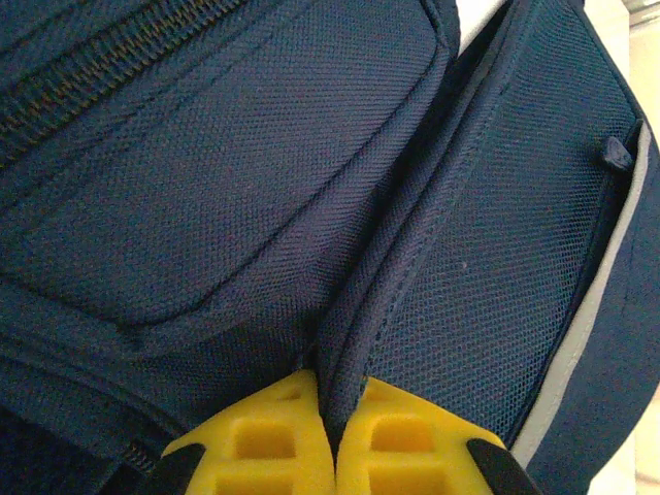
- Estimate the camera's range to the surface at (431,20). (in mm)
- 109 mm
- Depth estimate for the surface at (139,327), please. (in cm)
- 7.2 cm
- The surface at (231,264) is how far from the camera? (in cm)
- 8.0 cm
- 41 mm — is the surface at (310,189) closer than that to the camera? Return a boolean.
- False
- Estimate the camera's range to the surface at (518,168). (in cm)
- 13.9 cm
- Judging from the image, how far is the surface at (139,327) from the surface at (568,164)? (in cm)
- 15.5 cm
